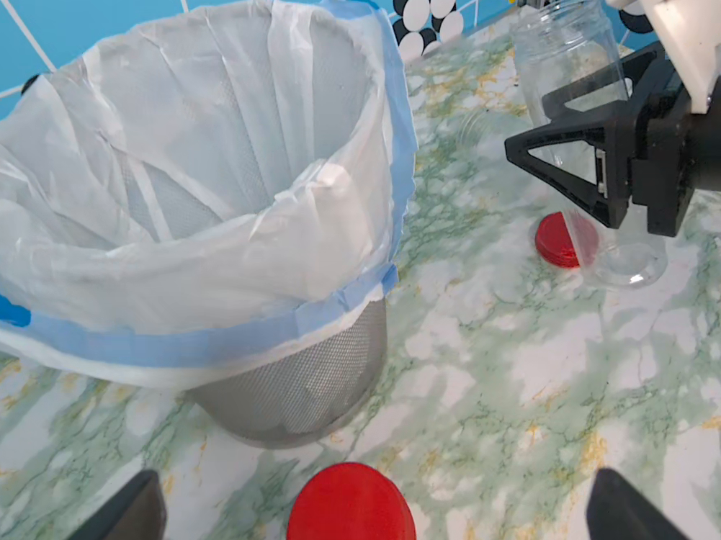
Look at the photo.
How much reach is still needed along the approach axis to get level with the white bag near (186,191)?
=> Looks like 0.334 m.
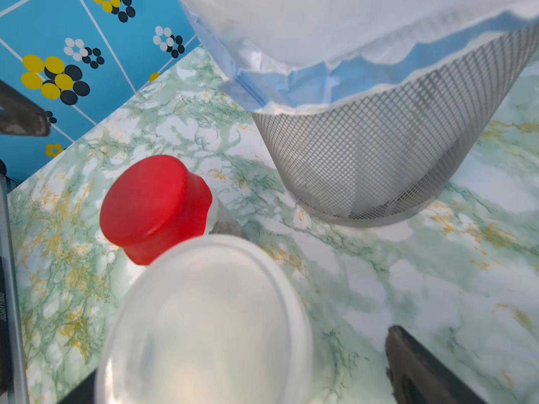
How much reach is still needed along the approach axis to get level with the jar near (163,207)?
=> Looks like 0.076 m.
